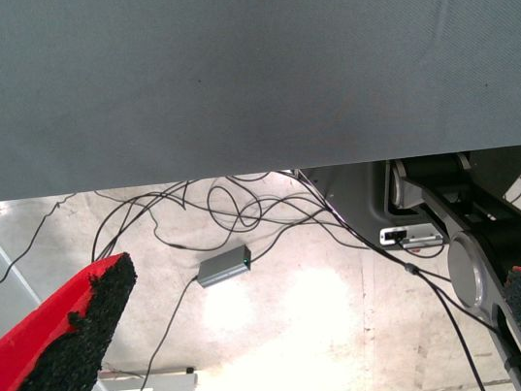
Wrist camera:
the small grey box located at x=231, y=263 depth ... 148.8 cm
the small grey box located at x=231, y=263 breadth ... 10.0 cm
